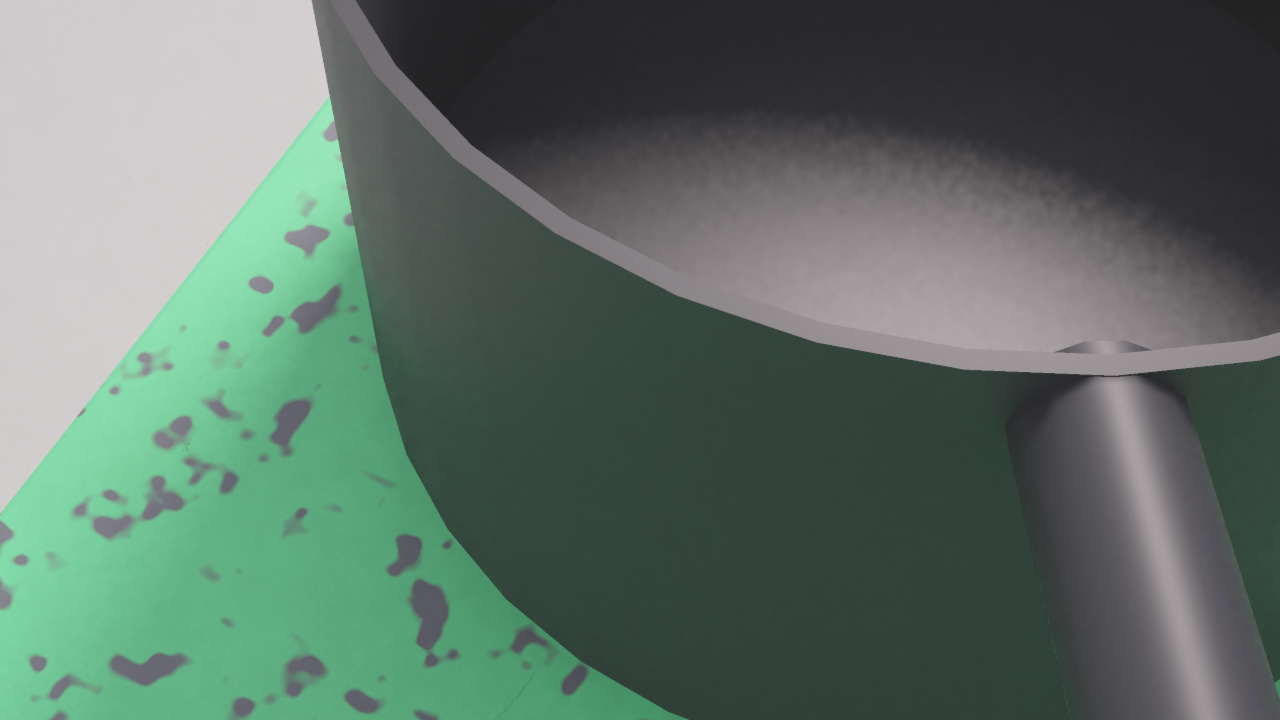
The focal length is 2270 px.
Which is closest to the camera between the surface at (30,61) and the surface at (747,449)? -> The surface at (747,449).
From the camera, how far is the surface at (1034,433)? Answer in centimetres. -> 26.4 cm.
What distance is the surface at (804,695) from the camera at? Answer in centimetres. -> 34.2 cm.
